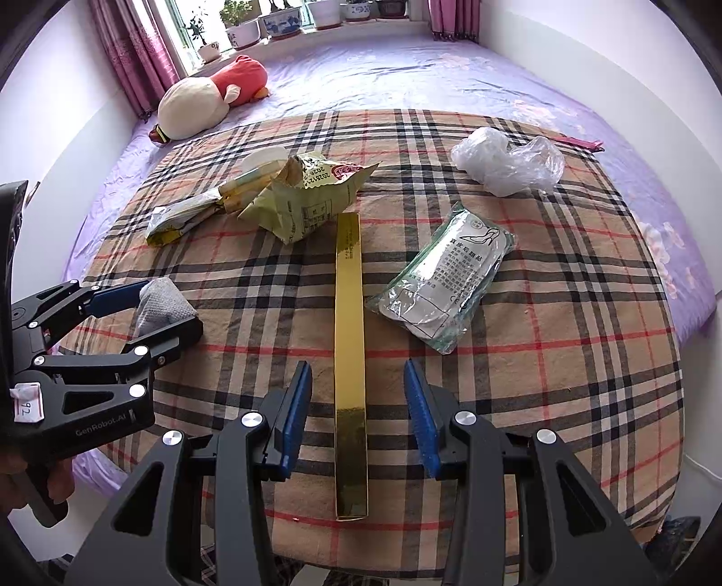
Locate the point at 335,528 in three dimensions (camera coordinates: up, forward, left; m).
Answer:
(-0.106, 0.094, 0.011)

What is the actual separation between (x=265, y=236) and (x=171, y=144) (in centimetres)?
112.1

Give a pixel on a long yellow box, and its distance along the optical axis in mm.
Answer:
[349, 342], 125 mm

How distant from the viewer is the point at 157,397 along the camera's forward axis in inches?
5.17

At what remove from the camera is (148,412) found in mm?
82

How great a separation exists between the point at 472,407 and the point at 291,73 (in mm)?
1462

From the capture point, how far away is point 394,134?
0.750 feet

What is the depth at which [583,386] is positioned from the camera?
0.11 metres

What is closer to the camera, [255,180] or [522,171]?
[522,171]

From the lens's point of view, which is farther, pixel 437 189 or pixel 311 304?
pixel 437 189

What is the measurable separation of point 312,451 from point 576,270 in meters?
0.19

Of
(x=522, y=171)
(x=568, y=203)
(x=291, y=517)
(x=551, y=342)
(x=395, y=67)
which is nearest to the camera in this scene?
(x=291, y=517)

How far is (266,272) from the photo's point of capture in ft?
0.54

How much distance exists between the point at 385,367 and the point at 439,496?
6.8 centimetres

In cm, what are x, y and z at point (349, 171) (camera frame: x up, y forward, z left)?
(7.3, 14.9, 0.6)

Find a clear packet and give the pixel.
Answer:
(445, 288)

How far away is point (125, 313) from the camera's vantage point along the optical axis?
0.543 ft

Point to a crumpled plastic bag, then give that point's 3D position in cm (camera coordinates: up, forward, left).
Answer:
(507, 162), at (8.8, 14.8, -9.6)

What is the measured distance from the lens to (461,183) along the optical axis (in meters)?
0.18

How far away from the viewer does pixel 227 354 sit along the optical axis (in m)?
0.14
